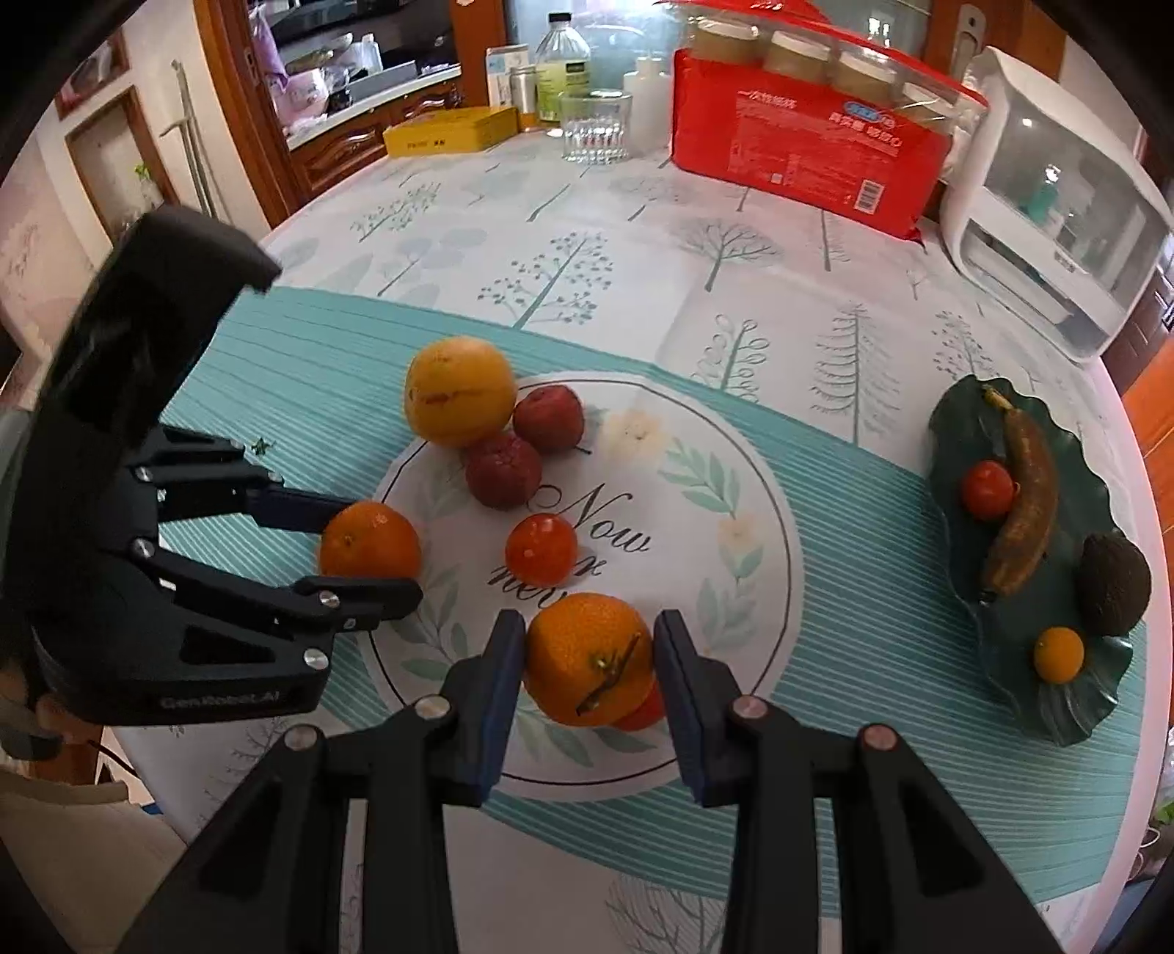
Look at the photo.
> Would a ruler show the tomato at [540, 548] as wider than 40 millimeters?
A) No
B) Yes
A)
> Let me check the distance from the tomato at [540, 548] to the orange at [580, 641].
A) 32 millimeters
B) 119 millimeters
C) 16 millimeters
D) 61 millimeters
D)
> From the camera, how far is the tomato at [540, 548]?
A) 630 millimeters
B) 326 millimeters
C) 169 millimeters
C)
> For the large yellow fruit at [458, 385] and the orange at [580, 641], whose distance to the camera is larger?
A) the large yellow fruit
B) the orange
A)
